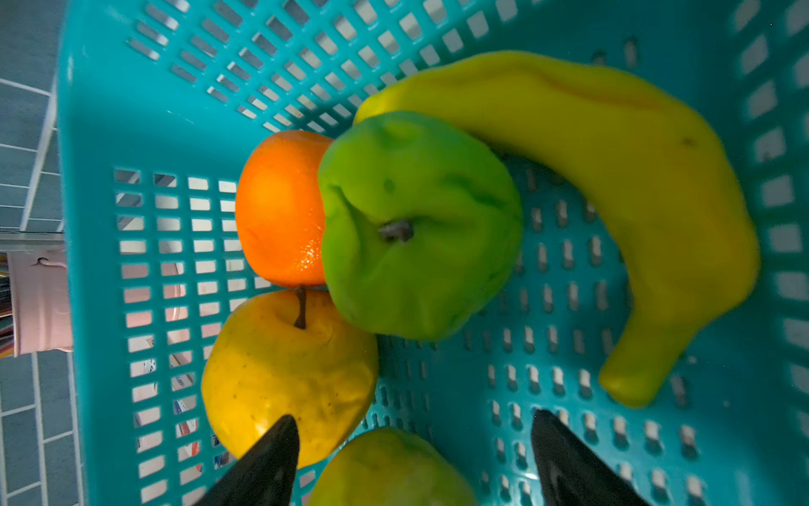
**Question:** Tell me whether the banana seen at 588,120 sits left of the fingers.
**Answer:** No

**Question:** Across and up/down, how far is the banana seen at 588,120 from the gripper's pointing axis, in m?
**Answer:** right: 0.05, then up: 0.09

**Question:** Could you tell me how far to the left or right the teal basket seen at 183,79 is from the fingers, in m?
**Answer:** left: 0.10

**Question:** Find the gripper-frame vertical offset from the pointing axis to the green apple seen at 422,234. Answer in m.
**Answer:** up: 0.06

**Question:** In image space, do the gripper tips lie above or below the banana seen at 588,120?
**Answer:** Below

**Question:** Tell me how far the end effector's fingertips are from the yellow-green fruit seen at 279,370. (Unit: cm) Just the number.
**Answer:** 5

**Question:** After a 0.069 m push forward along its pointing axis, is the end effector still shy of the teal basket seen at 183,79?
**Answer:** Yes

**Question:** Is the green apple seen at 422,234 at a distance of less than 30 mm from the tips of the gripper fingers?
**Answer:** No

